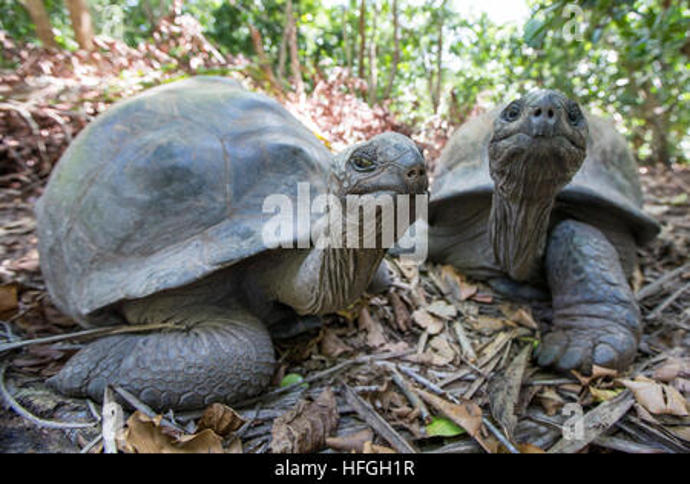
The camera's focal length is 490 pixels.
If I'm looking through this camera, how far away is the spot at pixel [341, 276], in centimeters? 98.8 cm
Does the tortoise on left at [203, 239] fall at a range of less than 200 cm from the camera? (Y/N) Y
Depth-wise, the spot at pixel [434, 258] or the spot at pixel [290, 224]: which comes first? the spot at pixel [290, 224]
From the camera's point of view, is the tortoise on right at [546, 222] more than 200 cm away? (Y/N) N
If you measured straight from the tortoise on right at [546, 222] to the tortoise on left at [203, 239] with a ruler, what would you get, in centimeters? 80.9 cm
